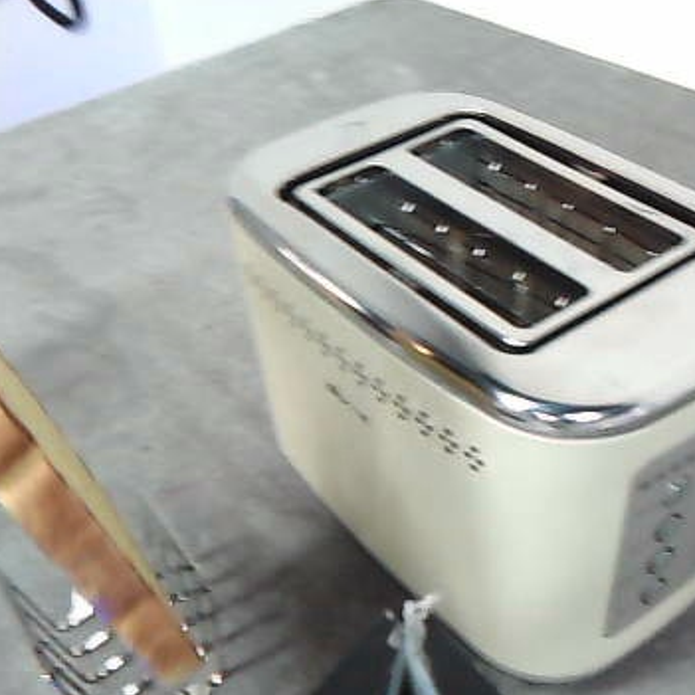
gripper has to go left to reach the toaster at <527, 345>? No
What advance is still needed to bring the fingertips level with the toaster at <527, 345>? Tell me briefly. Looking down the gripper's axis, the fingertips are behind the toaster at <527, 345> by 190 mm.
